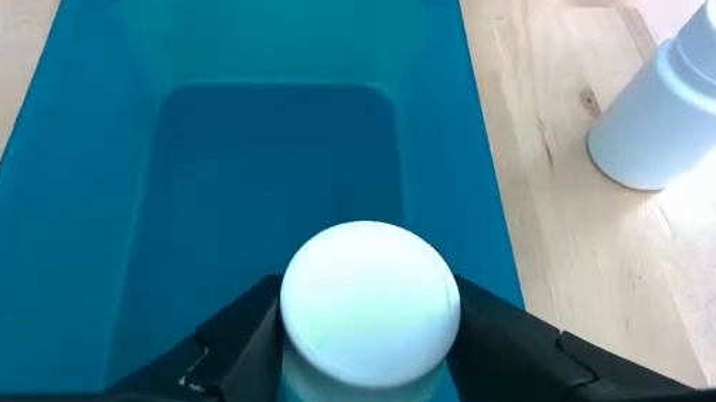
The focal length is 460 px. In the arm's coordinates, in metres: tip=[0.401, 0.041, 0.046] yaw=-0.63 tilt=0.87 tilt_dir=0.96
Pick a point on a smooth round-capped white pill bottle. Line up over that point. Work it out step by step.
Smooth round-capped white pill bottle: at (371, 309)
Going straight down, the gripper lands at: (371, 299)
Error right in the image ≈ -0.001 m
Error up in the image ≈ -0.008 m
Image right, in the arm's axes = (cos(yaw), sin(yaw)) = (cos(-0.63), sin(-0.63)) = (0.808, -0.589)
Image up, in the arm's axes = (-sin(yaw), cos(yaw)) = (0.589, 0.808)
Move = error right * image right + error up * image up = -0.001 * (0.808, -0.589) + (-0.008) * (0.589, 0.808) = (-0.006, -0.006) m
New position = tip + move = (0.401, 0.041) + (-0.006, -0.006) = (0.395, 0.035) m
Length of the move = sqrt((-0.006)^2 + (-0.006)^2) = 0.008 m
Lined up before the move (within 0.02 m)? 0.008 < 0.02, so yes
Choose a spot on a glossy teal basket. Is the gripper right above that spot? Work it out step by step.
Glossy teal basket: at (47, 238)
Going straight down, the gripper lands at: (371, 299)
Error right in the image ≈ -0.090 m
Error up in the image ≈ 0.021 m
Image right, in the arm's axes = (cos(yaw), sin(yaw)) = (cos(-0.63), sin(-0.63)) = (0.808, -0.589)
Image up, in the arm's axes = (-sin(yaw), cos(yaw)) = (0.589, 0.808)
Move = error right * image right + error up * image up = -0.090 * (0.808, -0.589) + 0.021 * (0.589, 0.808) = (-0.060, 0.070) m
New position = tip + move = (0.401, 0.041) + (-0.060, 0.070) = (0.341, 0.111) m
Length of the move = sqrt((-0.060)^2 + 0.070^2) = 0.092 m
Lined up (within 0.02 m)? 0.092 >= 0.02, so no
